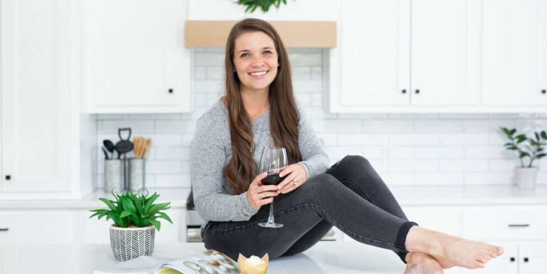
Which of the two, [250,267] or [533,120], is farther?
[533,120]

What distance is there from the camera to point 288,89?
2601mm

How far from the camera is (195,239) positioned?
11.3 feet

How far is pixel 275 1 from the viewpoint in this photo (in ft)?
11.8

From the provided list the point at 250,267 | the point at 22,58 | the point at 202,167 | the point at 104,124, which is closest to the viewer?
the point at 250,267

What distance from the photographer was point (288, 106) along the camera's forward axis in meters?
2.58

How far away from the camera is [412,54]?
3.71m

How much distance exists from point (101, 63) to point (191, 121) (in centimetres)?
74

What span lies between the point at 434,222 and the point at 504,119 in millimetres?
1091

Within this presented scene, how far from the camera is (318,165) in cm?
239

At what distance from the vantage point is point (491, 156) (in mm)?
4168

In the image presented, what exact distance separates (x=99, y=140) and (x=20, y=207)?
755mm

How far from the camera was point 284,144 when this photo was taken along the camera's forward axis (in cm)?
255

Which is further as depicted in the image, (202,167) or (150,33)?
(150,33)

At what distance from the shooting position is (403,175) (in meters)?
4.15

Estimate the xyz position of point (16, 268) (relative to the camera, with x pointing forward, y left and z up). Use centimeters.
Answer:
(206, 87, -44)

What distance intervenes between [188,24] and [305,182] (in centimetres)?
169

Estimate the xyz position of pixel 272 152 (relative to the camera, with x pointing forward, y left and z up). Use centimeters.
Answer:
(201, 0, -5)

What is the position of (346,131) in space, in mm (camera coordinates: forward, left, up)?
(4109, -497, 39)

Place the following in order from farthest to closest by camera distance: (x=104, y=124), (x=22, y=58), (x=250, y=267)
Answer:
(x=104, y=124), (x=22, y=58), (x=250, y=267)

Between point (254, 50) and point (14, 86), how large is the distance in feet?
5.43

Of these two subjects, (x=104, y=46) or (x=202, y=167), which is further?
(x=104, y=46)

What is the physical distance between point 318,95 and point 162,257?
211cm
